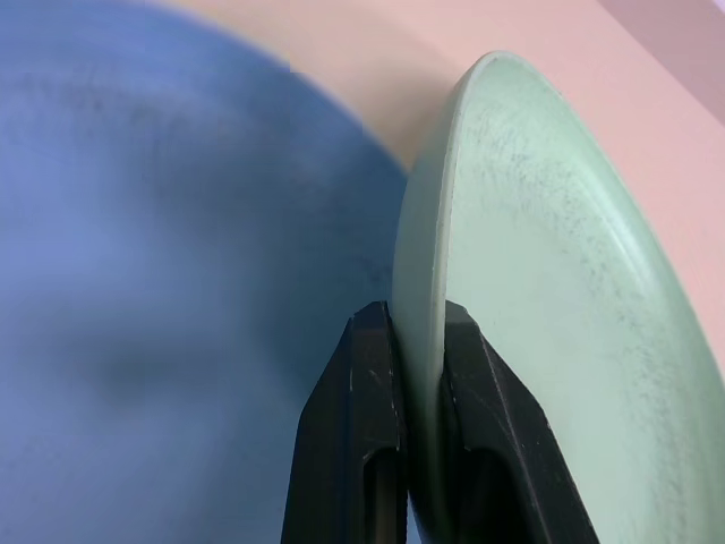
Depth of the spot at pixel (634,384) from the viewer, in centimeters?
18.5 centimeters
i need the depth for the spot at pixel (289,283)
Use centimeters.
12.9 centimeters
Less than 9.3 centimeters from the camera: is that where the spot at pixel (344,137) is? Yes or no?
no
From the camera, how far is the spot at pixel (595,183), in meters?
0.197 meters
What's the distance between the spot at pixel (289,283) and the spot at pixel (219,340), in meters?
0.026 meters
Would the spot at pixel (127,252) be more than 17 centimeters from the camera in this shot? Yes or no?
no
